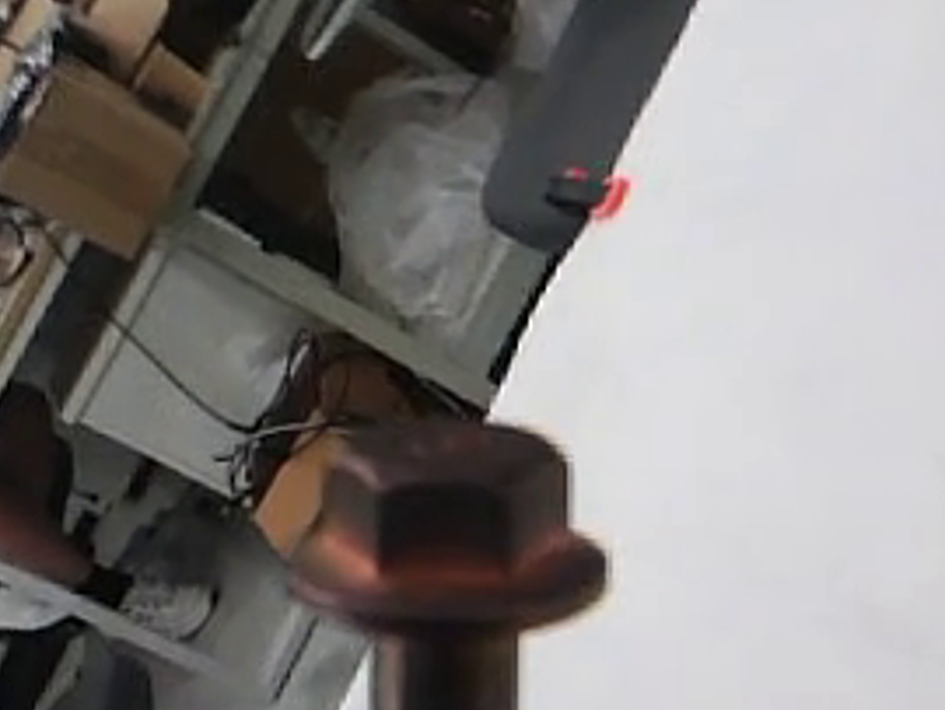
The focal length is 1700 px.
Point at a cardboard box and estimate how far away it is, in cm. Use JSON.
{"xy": [92, 162], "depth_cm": 205.7}
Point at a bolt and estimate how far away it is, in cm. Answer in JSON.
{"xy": [442, 547], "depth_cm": 9.4}
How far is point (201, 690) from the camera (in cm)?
300.8
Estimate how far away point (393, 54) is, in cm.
257.1
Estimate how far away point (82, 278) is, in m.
2.56
